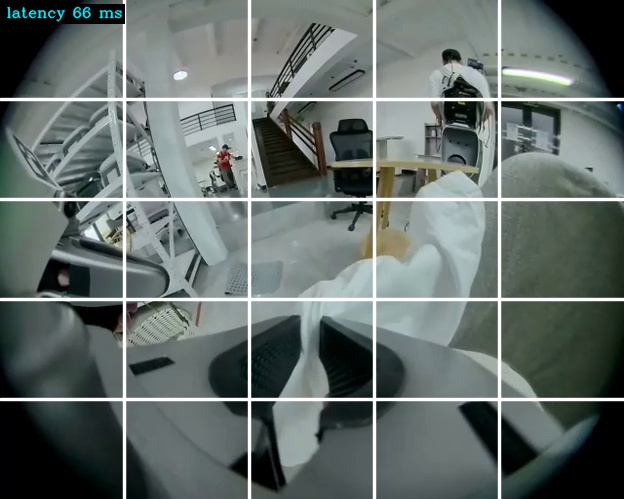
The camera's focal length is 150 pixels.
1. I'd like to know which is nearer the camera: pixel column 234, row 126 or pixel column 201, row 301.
pixel column 201, row 301
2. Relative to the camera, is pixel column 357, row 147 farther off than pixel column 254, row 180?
no
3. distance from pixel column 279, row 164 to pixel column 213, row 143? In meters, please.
4.3 m
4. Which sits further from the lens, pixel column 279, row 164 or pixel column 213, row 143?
pixel column 213, row 143
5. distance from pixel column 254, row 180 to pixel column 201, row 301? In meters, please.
3.2 m
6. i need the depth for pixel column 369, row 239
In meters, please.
0.6 m
